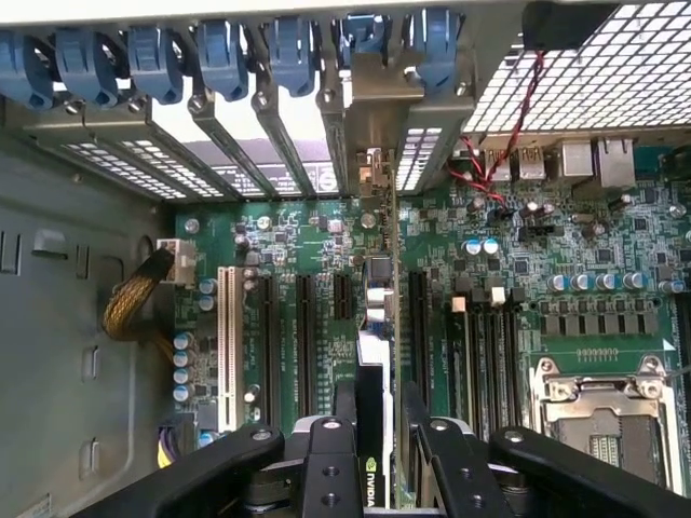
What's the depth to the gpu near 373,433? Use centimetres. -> That's 14.6 centimetres.
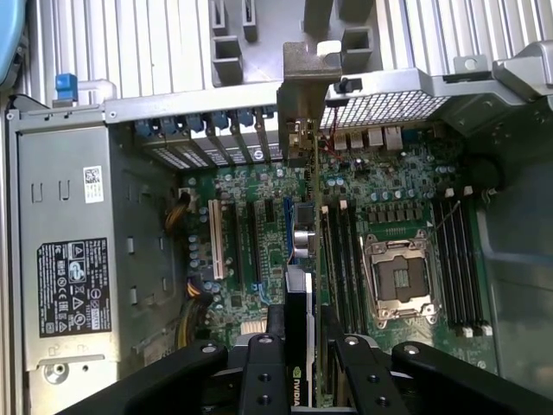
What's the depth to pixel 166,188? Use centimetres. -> That's 34.8 centimetres.
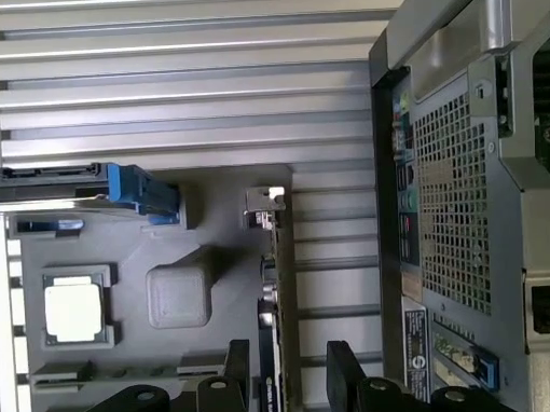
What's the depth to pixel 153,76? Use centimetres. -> That's 34.3 centimetres.
